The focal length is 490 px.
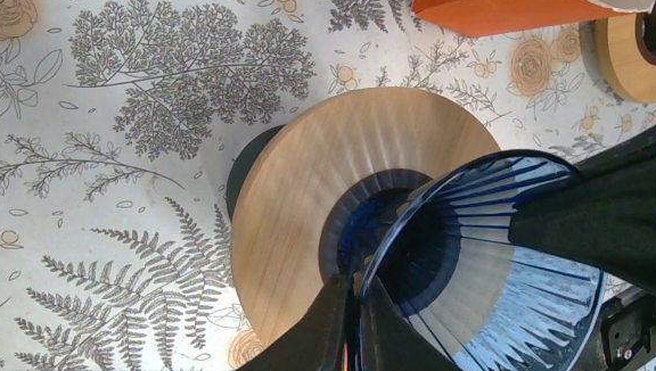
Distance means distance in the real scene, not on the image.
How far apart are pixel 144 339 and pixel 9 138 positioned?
0.134 metres

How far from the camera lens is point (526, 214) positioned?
147 millimetres

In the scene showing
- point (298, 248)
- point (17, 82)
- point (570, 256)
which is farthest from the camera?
point (17, 82)

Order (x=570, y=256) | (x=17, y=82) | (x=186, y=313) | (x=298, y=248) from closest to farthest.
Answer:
(x=570, y=256) → (x=298, y=248) → (x=17, y=82) → (x=186, y=313)

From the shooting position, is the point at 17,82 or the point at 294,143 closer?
the point at 294,143

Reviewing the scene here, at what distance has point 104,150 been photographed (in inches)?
10.98

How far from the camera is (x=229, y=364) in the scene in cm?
32.1

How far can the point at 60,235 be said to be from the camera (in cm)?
27.7

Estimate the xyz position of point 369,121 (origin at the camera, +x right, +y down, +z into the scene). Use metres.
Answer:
(0.015, -0.022, 0.174)

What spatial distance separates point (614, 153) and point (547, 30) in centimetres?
27.5

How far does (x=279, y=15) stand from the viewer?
301 mm

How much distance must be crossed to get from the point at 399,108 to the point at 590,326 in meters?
0.099

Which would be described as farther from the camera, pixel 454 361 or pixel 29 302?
pixel 29 302

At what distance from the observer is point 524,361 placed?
0.160 m

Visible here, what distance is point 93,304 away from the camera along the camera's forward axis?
0.945ft

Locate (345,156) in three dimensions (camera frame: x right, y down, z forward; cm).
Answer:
(0.7, -1.0, 17.2)

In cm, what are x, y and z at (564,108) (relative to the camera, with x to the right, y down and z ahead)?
(19.1, -6.2, 38.6)

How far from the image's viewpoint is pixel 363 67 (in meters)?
0.324

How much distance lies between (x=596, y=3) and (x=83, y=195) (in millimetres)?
281

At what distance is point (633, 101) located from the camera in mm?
390

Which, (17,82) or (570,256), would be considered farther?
(17,82)

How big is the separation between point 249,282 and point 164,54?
0.169 m

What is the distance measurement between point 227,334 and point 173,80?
6.31 inches
